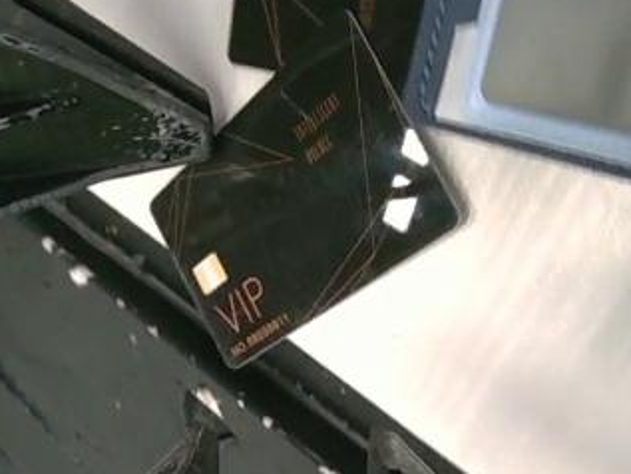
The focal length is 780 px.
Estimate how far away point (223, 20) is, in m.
0.19
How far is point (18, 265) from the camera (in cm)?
26.8
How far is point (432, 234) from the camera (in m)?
0.17
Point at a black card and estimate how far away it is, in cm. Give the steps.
Position in the image: (319, 188)
Edges: (240, 111), (355, 291)
Span in pixels = sqrt((355 - 240)**2 + (291 - 111)**2) = 214 px
Actual span ~ 5.4 cm
Distance = focal length * actual span / span in pixels = 780 * 5.4 / 214 = 19.7 cm
